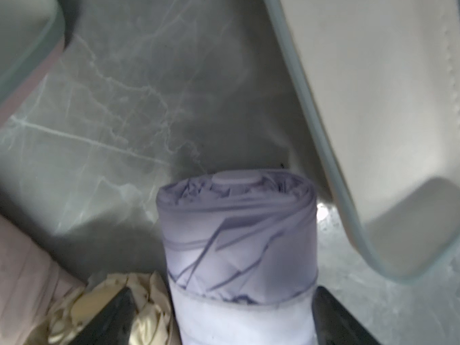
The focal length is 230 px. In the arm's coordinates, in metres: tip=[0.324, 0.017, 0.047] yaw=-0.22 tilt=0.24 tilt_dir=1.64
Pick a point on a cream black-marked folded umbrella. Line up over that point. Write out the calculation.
Cream black-marked folded umbrella: at (151, 328)
Spot straight below the gripper: (218, 299)
Offset right in the picture ≈ -0.032 m
Offset up in the picture ≈ -0.022 m
Picture right, in the arm's axes = (cos(yaw), sin(yaw)) = (cos(-0.22), sin(-0.22)) = (0.976, -0.218)
Picture up, in the arm's axes = (-sin(yaw), cos(yaw)) = (0.218, 0.976)
Move = offset right × picture right + offset up × picture up = -0.032 × (0.976, -0.218) + (-0.022) × (0.218, 0.976) = (-0.036, -0.014) m
New position = tip + move = (0.324, 0.017) + (-0.036, -0.014) = (0.288, 0.003) m
Distance to move = √((-0.036)² + (-0.014)²) = 0.039 m
Lined up to begin with (within 0.02 m)? 0.039 ≥ 0.02, so no
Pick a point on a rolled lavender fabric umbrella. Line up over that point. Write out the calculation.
Rolled lavender fabric umbrella: at (236, 240)
Spot straight below the gripper: (218, 299)
Offset right in the picture ≈ 0.006 m
Offset up in the picture ≈ 0.027 m
Picture right, in the arm's axes = (cos(yaw), sin(yaw)) = (cos(-0.22), sin(-0.22)) = (0.976, -0.218)
Picture up, in the arm's axes = (-sin(yaw), cos(yaw)) = (0.218, 0.976)
Move = offset right × picture right + offset up × picture up = 0.006 × (0.976, -0.218) + 0.027 × (0.218, 0.976) = (0.012, 0.025) m
New position = tip + move = (0.324, 0.017) + (0.012, 0.025) = (0.336, 0.042) m
Distance to move = √(0.012² + 0.025²) = 0.028 m
Lined up to begin with (within 0.02 m)? 0.028 ≥ 0.02, so no
